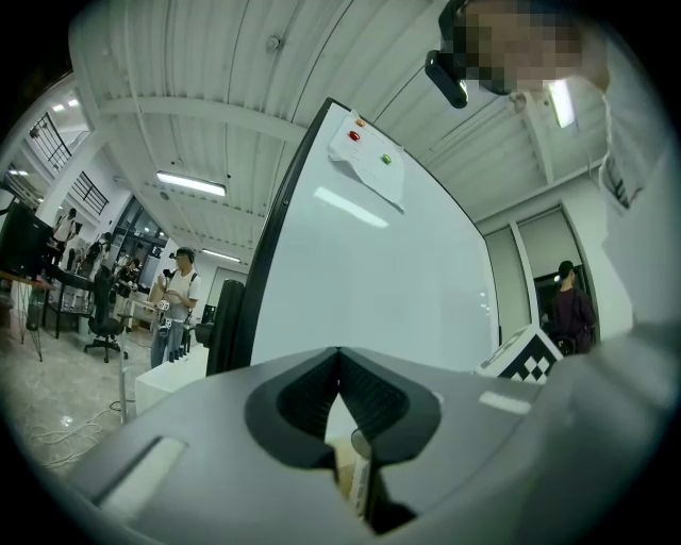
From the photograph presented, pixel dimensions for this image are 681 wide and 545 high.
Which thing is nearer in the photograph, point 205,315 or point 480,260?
point 480,260

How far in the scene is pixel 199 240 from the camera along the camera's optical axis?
341.6 centimetres

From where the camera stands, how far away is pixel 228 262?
3.84m

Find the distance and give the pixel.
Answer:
(177, 302)

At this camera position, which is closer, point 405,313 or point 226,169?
point 405,313

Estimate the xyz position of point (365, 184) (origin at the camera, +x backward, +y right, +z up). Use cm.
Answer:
(-27.6, 4.7, 16.2)

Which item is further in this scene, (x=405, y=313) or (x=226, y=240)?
(x=226, y=240)

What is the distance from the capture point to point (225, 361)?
112mm

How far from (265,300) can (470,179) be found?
233.3 centimetres

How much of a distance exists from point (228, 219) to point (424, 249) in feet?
11.72

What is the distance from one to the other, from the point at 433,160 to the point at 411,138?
1.162ft

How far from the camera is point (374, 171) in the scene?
0.30m

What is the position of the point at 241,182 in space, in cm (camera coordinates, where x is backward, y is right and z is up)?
(-191.4, -141.9, 128.1)

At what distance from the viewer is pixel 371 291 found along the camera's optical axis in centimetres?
22.8

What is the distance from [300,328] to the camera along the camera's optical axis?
0.536 feet

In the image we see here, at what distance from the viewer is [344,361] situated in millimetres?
96

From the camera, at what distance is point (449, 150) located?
1190mm

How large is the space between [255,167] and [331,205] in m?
2.18
